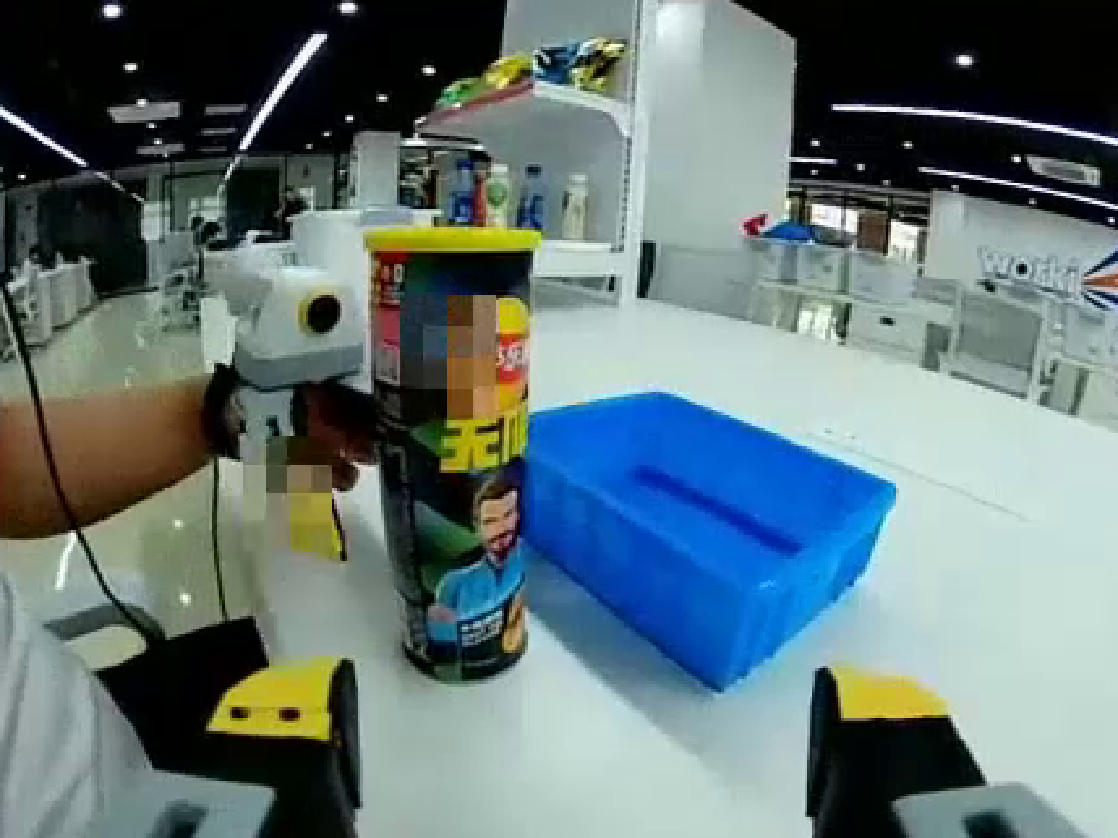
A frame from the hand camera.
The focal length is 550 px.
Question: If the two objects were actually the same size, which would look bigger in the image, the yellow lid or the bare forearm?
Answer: the yellow lid

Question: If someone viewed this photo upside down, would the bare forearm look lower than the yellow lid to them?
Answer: no

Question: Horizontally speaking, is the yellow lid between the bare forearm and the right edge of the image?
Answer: yes

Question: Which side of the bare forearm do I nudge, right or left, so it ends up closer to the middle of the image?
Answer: left

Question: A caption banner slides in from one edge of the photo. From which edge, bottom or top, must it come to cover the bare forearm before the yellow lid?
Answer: bottom

